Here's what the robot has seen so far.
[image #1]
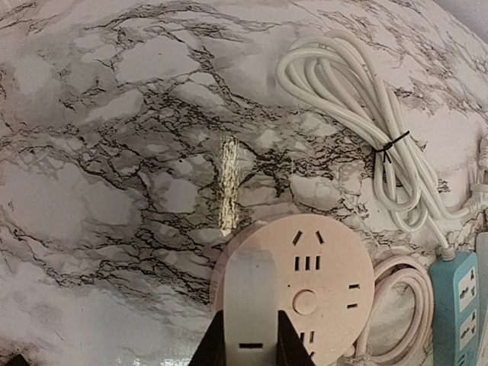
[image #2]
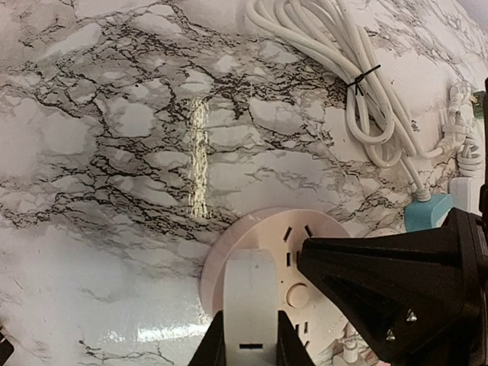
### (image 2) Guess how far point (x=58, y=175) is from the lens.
roughly 12.2 centimetres

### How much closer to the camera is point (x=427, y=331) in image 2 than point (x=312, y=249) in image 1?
5.9 centimetres

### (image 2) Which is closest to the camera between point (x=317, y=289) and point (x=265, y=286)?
point (x=265, y=286)

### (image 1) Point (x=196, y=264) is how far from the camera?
roughly 14.9 centimetres

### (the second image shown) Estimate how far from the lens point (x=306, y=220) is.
roughly 13.8 centimetres

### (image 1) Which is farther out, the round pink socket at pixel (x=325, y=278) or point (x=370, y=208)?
point (x=370, y=208)

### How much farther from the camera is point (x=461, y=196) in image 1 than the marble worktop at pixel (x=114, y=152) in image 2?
8.2 centimetres

